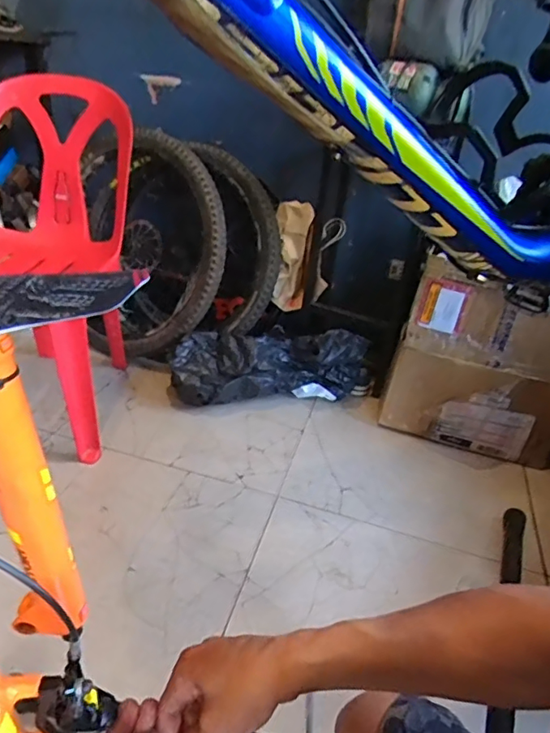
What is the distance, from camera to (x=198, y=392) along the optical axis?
1447 mm

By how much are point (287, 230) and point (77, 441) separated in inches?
34.33

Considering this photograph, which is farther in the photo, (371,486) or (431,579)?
(371,486)

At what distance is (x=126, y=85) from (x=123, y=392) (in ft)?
3.303

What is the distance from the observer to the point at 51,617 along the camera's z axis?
0.530 m

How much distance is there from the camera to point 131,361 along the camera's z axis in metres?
1.645

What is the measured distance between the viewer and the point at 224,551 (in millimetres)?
1071

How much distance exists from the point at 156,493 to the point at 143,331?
2.049 feet

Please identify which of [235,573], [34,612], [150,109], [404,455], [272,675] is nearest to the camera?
[272,675]

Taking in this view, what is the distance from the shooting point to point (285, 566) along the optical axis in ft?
3.463

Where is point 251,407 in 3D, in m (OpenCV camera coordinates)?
(-0.065, 0.115, 1.475)

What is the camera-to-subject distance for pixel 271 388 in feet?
4.974

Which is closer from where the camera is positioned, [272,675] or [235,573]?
[272,675]

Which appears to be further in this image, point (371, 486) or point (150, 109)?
point (150, 109)

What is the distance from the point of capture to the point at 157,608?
1.001m

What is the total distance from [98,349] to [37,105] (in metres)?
0.703

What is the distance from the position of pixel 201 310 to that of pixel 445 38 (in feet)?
3.103

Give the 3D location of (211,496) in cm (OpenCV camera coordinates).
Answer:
(-14.7, 30.0, 120.9)

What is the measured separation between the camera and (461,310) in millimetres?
1304

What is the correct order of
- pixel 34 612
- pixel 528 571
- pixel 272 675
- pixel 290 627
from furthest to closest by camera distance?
pixel 528 571 → pixel 290 627 → pixel 34 612 → pixel 272 675

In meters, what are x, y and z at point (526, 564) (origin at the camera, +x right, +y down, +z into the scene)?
(0.549, 0.434, 1.146)

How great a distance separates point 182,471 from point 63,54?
4.595 feet

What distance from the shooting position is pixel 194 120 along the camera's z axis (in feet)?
5.532
